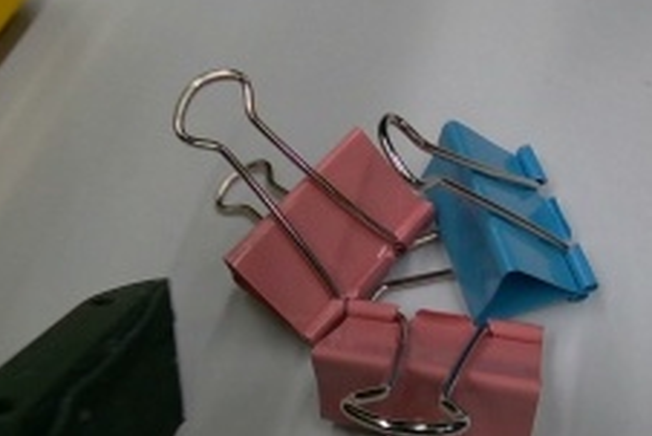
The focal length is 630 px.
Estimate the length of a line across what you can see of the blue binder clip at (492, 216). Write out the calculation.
Actual span ≈ 4.6 cm
Endpoints: (444, 124), (541, 308)
Apparent span = √((541 - 444)² + (308 - 124)²) = 208 px
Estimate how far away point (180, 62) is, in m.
0.19
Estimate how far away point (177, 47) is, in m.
0.20
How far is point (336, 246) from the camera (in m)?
0.14
